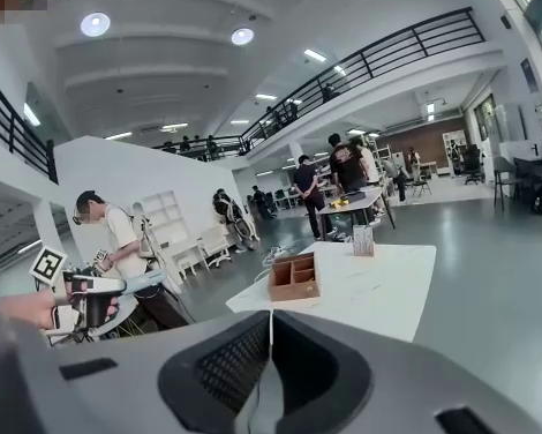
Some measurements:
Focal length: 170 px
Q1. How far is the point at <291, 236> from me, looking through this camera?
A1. 3.97 m.

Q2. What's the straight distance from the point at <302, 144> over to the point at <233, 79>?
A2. 3.43 m.

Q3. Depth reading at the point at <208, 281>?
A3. 2.95 m.

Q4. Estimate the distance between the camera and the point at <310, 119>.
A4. 4.03 m.

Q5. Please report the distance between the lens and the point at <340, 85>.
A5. 3.44 m.

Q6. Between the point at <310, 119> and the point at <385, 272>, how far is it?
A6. 4.41 m.

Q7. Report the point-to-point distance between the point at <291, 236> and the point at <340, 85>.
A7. 3.76 m.

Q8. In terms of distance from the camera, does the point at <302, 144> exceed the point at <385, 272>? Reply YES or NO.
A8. YES.

